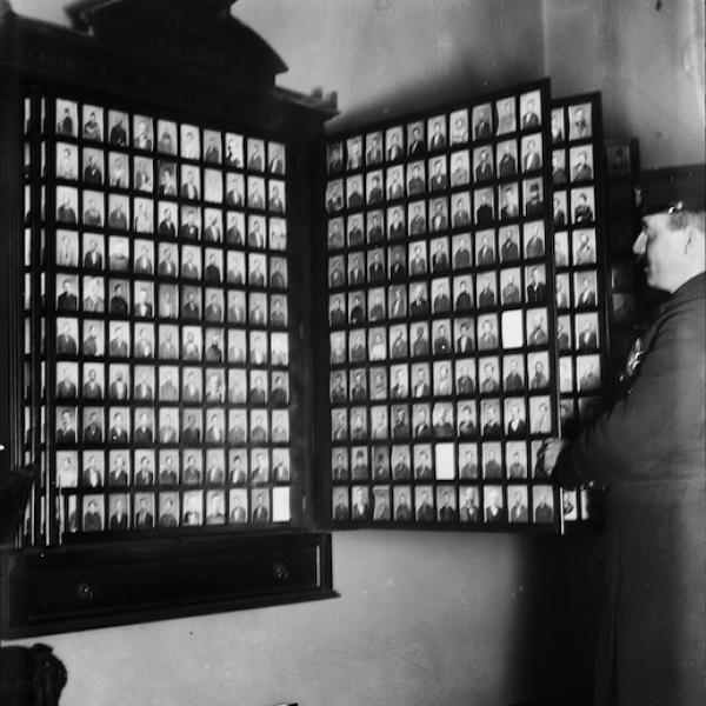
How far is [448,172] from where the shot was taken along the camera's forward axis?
2240 mm

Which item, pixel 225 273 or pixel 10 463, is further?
pixel 225 273

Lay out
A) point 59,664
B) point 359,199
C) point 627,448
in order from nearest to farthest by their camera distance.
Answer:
point 59,664, point 627,448, point 359,199

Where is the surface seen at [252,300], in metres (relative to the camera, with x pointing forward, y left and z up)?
(2.20, 0.22, 0.12)

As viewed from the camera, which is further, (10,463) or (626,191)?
(626,191)

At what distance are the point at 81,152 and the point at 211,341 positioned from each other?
1.54 feet

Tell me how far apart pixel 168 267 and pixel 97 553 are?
595mm

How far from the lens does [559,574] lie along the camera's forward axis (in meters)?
2.66

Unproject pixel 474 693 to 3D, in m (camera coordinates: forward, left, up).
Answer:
(2.53, -0.31, -0.87)

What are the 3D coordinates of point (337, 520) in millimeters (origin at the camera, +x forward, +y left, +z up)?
(2326, 37, -395)

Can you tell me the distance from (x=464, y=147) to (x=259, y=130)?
47 cm

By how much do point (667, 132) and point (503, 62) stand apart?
474 millimetres

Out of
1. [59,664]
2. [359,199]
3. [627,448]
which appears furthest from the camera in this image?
[359,199]

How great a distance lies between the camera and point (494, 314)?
218 cm

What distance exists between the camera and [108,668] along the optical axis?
1894mm

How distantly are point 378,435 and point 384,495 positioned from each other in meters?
0.14

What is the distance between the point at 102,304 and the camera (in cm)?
194

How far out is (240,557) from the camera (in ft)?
7.04

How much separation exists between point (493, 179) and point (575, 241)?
249 millimetres

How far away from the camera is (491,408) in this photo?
218 cm

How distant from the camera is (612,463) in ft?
6.57

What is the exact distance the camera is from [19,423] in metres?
1.77

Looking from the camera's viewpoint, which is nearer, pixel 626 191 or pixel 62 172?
pixel 62 172
